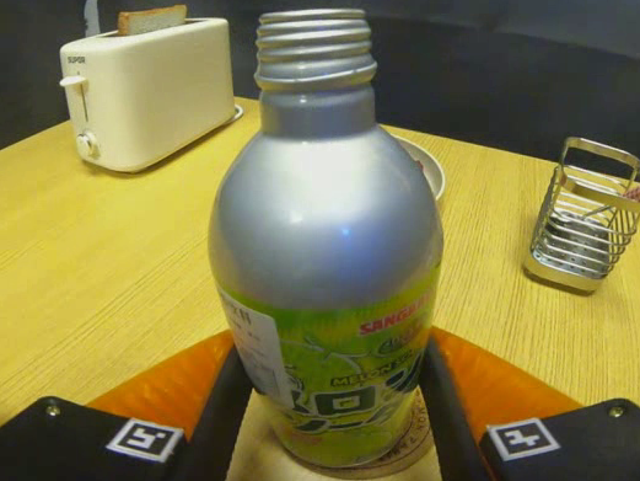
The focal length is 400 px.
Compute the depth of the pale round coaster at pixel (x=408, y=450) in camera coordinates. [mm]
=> 170 mm
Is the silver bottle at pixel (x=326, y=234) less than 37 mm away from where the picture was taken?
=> no
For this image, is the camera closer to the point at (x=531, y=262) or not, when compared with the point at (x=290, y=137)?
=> no
